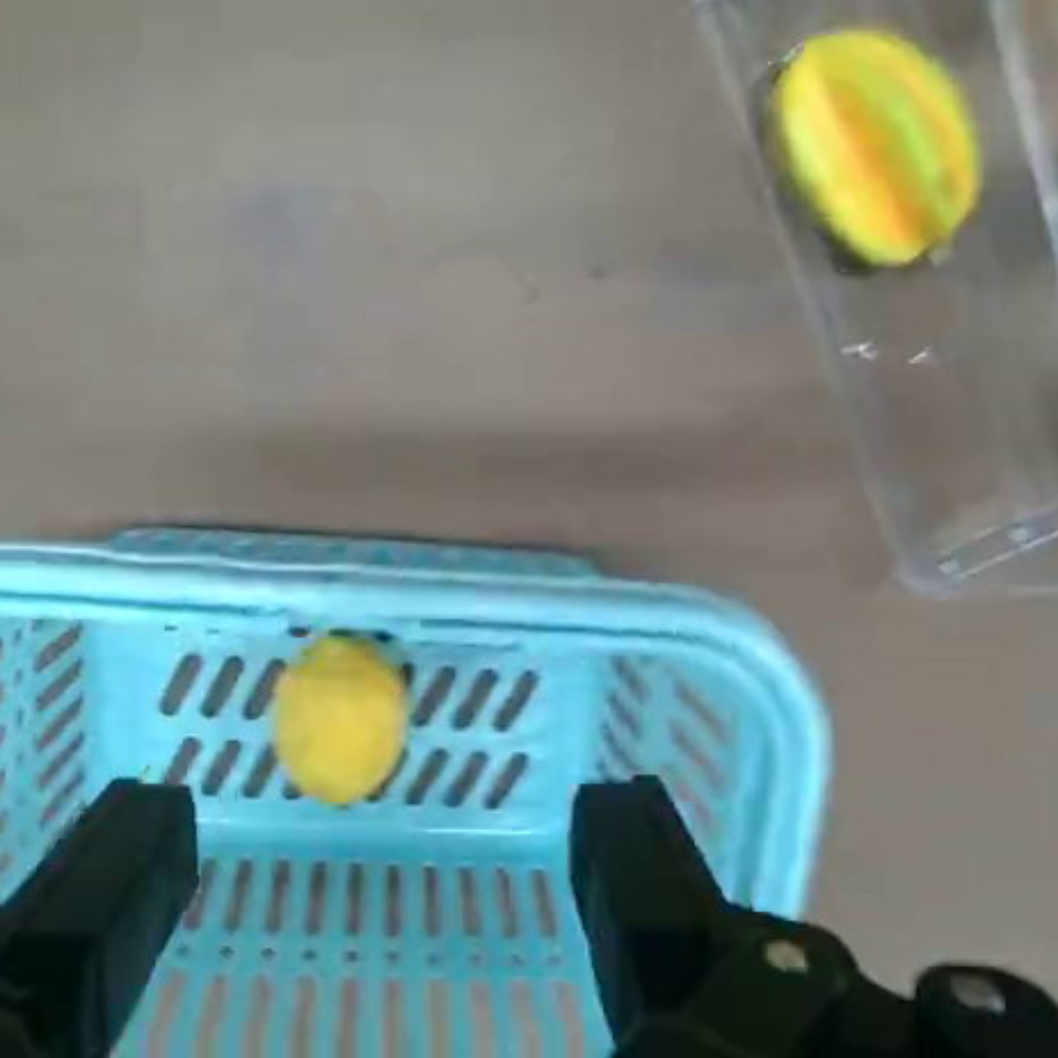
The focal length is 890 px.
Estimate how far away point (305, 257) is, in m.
0.415
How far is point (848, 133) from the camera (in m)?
0.361
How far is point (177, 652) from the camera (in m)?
0.454
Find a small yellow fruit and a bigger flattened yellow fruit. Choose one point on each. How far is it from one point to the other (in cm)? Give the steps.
Small yellow fruit: at (339, 718), depth ≈ 40.6 cm
Bigger flattened yellow fruit: at (876, 142), depth ≈ 35.9 cm
Offset in the image plane ≈ 33.3 cm
Depth offset = 40.6 − 35.9 = 4.7 cm
Straight-line distance = √(offset in the image plane² + depth offset²) = √(33.3² + 4.7²) = 33.6 cm
